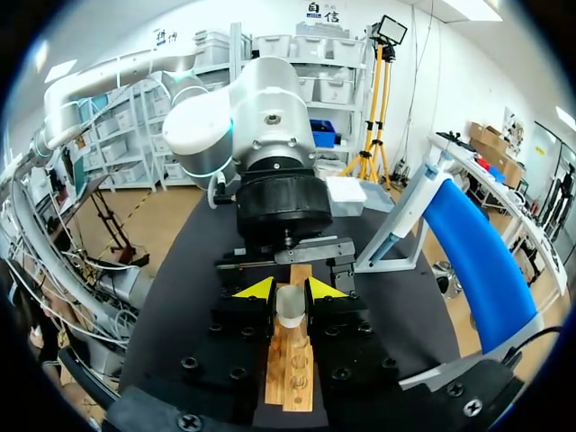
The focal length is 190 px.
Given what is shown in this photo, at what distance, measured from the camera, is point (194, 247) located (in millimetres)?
447

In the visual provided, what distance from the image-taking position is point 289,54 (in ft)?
4.286

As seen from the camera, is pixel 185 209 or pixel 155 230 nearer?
pixel 155 230

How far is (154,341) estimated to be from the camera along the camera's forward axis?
0.765 ft

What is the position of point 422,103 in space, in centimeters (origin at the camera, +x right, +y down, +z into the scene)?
(171.1, -139.7, 175.4)

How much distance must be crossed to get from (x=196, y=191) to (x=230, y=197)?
2184mm

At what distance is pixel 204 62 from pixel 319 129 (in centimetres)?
138.0

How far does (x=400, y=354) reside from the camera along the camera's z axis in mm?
231

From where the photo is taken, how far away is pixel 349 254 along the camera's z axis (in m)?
0.168

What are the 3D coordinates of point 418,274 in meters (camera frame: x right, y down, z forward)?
(0.309, 0.155, 0.371)

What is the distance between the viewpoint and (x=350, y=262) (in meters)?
0.168

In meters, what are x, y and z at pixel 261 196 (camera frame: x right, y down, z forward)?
(-0.018, -0.008, 0.113)

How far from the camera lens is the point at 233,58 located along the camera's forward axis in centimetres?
122.2

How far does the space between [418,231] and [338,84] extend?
1.476 m

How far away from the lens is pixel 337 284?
0.556 ft

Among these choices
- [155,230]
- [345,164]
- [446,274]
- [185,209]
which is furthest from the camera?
[345,164]

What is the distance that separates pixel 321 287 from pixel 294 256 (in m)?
0.063

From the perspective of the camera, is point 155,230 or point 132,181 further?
point 132,181

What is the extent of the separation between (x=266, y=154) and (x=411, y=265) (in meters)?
0.418

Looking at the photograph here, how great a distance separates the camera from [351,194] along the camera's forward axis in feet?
1.747

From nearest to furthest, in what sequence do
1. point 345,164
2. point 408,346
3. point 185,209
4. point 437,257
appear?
point 408,346 → point 437,257 → point 185,209 → point 345,164

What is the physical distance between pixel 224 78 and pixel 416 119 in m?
2.425

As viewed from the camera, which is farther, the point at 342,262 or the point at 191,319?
the point at 191,319
